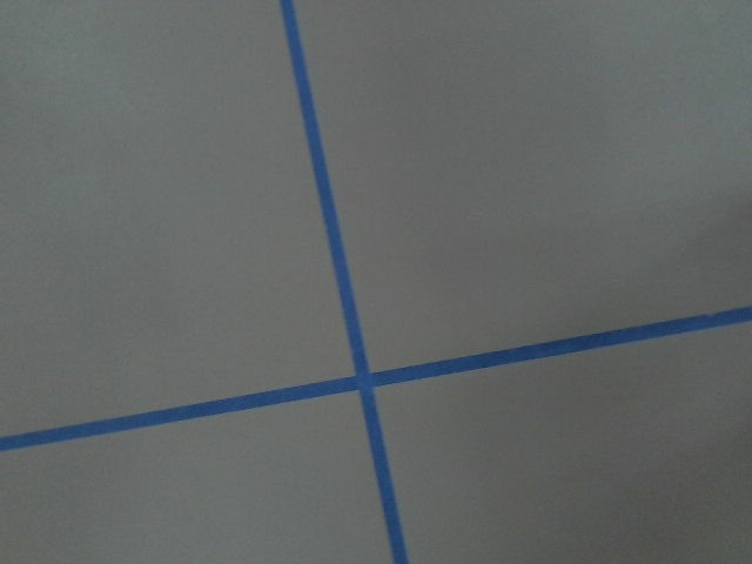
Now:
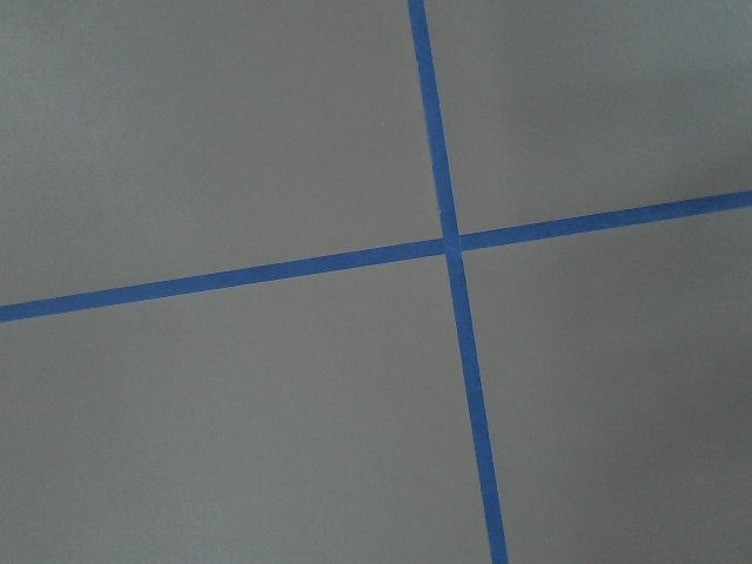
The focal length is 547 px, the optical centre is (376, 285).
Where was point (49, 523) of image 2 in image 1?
out of view
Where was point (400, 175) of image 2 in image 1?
[317, 321]
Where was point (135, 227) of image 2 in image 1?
[92, 371]
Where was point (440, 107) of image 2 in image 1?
[350, 261]
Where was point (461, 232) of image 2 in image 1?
[371, 370]
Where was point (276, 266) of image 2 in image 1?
[211, 403]
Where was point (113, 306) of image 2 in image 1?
[73, 440]
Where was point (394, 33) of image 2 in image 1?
[309, 200]
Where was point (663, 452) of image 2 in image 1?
out of view
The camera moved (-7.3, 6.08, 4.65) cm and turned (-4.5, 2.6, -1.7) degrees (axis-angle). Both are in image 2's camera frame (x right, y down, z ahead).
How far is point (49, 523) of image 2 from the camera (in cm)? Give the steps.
Match in image 1: out of view, so can't triangulate
Depth by eye: about 34.2 cm
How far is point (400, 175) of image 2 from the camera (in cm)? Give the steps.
Match in image 1: (317, 321)
Lens distortion: small
Without the rotation = (317, 321) rotated by (4.5, -2.6, 1.7) degrees = (291, 276)
Parallax in x = 291 - 400 = -109 px
Pixels from centre = 291 - 376 = -85 px
Depth = (focal length * move right - pixels from centre * move ahead) / parallax = (547 * (-7.3) - (-85) * 4.65) / (-109) = (-3993.1 - (-395.25)) / (-109) = -3597.85 / (-109) = 33.0 cm
